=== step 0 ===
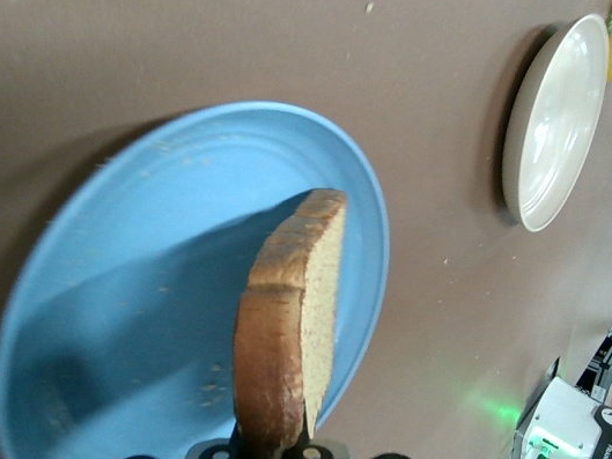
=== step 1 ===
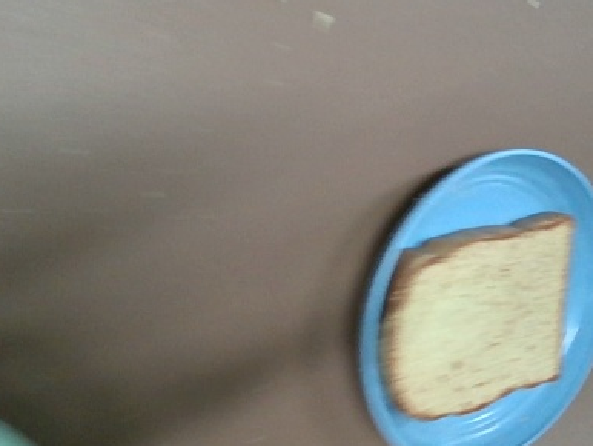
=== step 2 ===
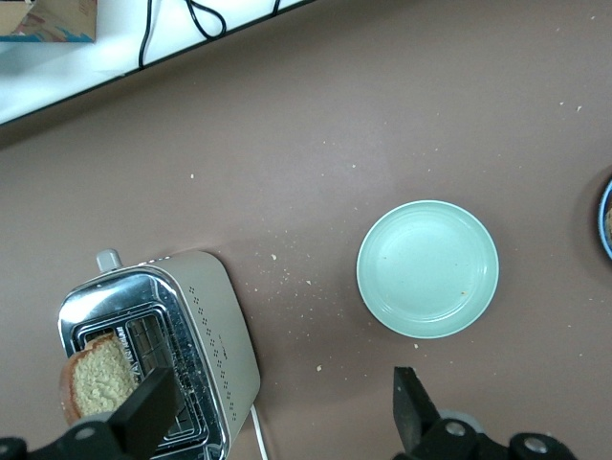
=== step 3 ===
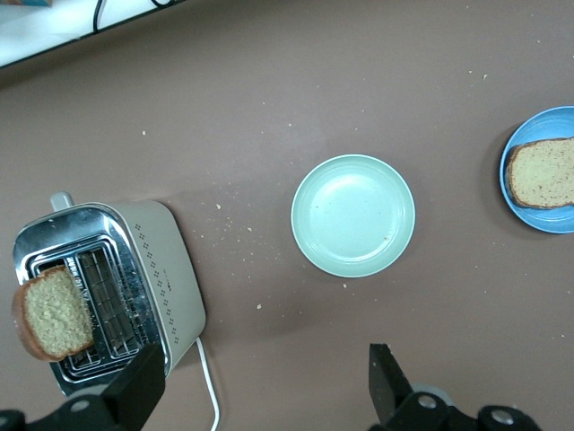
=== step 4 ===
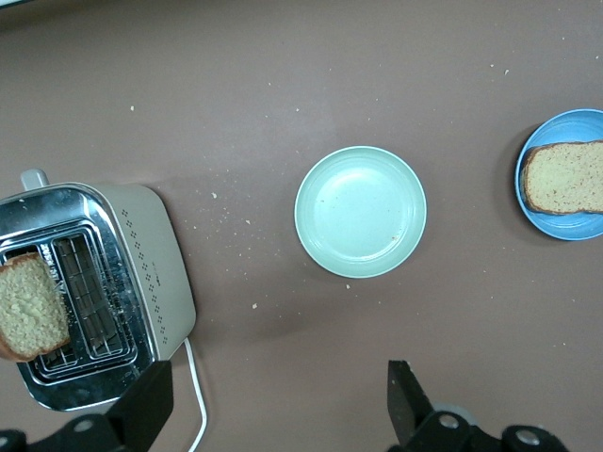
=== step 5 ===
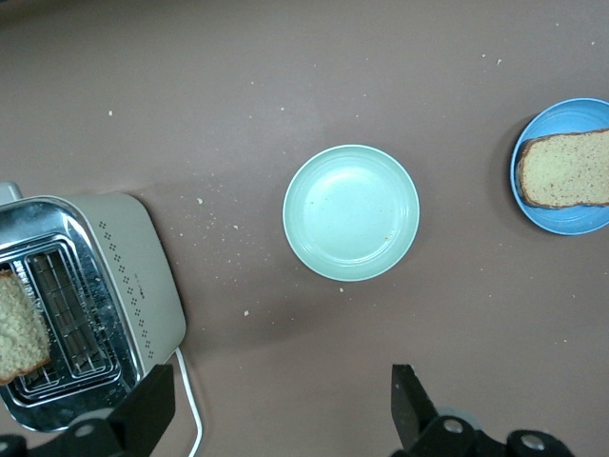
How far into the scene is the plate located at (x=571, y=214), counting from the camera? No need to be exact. 55 cm
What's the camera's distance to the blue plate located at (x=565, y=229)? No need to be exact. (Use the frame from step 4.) 56 cm
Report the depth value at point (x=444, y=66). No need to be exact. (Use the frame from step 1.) 32 cm
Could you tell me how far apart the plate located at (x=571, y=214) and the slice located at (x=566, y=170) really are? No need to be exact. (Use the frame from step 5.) 7 cm
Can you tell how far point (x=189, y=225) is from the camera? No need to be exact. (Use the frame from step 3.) 59 cm
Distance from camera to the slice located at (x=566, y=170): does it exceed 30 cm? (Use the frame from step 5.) Yep
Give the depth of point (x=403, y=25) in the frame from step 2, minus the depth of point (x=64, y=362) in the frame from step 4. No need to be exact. 11 cm
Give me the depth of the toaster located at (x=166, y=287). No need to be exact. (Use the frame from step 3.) 47 cm
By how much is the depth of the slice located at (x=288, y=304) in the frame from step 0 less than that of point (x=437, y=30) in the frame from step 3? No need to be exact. 42 cm
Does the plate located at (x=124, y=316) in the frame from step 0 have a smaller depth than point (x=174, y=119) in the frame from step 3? Yep
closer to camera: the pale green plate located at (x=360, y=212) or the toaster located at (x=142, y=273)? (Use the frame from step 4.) The toaster
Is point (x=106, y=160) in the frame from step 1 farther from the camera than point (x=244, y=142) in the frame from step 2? Nope
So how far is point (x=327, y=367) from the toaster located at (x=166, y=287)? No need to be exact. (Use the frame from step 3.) 31 cm
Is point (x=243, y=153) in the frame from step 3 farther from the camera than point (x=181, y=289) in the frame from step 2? Yep
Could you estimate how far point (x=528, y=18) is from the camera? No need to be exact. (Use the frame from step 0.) 37 cm
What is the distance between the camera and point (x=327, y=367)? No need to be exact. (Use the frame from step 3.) 60 cm
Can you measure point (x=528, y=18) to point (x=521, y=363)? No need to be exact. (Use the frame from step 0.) 50 cm
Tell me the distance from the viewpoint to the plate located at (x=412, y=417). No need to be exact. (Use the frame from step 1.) 31 cm
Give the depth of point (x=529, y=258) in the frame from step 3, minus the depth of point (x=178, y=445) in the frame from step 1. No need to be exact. 29 cm
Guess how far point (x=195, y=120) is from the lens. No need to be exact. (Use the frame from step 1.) 26 cm
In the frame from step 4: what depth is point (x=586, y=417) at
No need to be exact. 61 cm
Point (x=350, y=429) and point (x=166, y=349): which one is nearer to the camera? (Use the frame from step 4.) Point (x=166, y=349)
